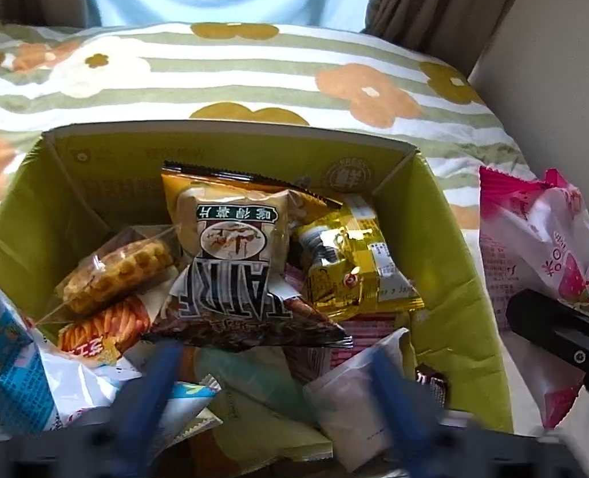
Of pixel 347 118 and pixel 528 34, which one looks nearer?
pixel 347 118

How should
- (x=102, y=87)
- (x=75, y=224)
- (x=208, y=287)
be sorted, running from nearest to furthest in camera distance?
(x=208, y=287), (x=75, y=224), (x=102, y=87)

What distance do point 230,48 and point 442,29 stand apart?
2.905ft

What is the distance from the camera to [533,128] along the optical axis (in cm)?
98.8

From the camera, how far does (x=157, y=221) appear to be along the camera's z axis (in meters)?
0.31

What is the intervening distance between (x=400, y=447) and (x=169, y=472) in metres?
0.21

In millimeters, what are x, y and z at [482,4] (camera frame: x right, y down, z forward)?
(741, -920, 1004)

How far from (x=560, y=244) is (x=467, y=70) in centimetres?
148.9

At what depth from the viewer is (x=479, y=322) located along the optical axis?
8.24 inches

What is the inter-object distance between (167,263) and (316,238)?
102 mm

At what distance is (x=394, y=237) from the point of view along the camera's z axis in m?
0.30

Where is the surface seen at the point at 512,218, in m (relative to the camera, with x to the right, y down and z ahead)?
(0.080, -0.008, 0.112)

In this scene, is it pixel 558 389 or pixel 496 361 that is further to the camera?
pixel 496 361

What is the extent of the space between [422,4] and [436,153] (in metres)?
0.76

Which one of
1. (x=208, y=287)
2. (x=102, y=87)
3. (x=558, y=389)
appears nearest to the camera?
(x=558, y=389)

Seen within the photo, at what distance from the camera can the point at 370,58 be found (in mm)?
990

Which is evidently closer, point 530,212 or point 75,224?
point 530,212

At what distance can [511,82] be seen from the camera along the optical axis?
1056mm

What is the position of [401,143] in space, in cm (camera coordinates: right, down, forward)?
(8.9, -8.0, 27.7)

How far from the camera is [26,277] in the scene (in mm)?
189

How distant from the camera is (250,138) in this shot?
25.4 centimetres

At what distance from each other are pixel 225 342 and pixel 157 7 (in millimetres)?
1406

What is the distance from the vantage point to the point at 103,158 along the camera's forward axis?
0.24 metres
